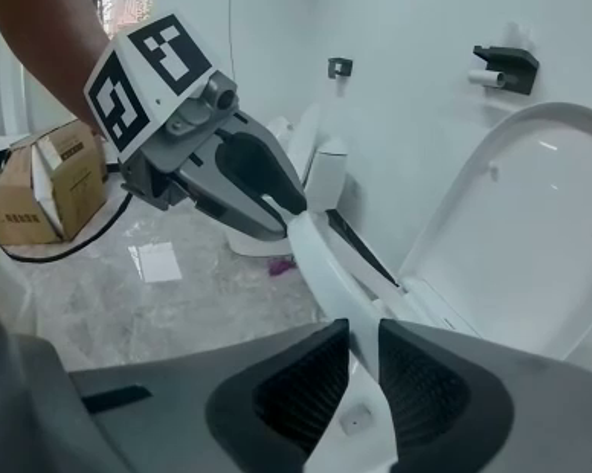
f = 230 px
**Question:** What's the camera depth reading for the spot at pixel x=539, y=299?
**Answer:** about 266 mm

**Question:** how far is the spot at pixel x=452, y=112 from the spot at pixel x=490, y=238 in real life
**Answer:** about 539 mm

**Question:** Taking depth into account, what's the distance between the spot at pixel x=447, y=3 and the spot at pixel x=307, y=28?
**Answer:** about 1971 mm

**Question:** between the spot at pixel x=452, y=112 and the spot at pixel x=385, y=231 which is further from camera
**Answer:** the spot at pixel x=385, y=231

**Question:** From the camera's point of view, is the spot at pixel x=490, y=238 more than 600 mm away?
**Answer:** no

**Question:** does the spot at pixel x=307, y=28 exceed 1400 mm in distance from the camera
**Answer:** yes

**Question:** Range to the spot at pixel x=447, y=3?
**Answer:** about 490 mm

